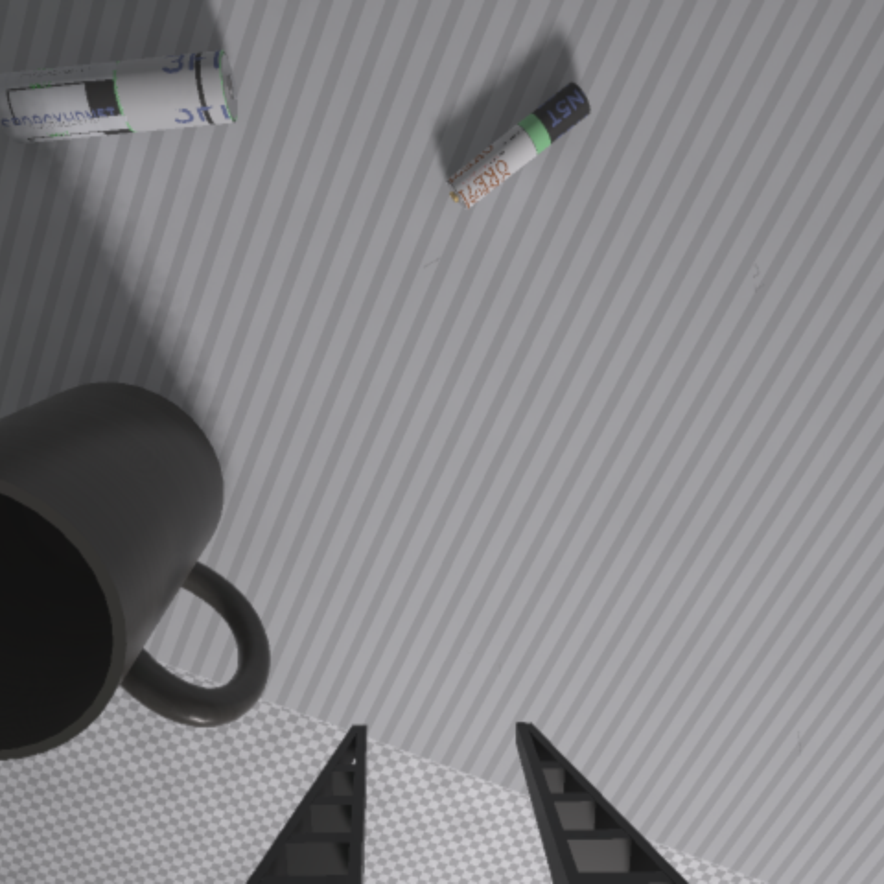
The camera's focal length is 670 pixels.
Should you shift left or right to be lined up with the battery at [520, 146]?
right
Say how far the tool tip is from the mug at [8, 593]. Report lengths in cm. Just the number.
14.9
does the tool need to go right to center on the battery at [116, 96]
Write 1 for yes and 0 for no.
0
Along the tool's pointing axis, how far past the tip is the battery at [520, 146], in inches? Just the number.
3.5
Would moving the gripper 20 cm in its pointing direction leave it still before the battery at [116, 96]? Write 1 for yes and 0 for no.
0
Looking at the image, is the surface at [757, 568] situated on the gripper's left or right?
right
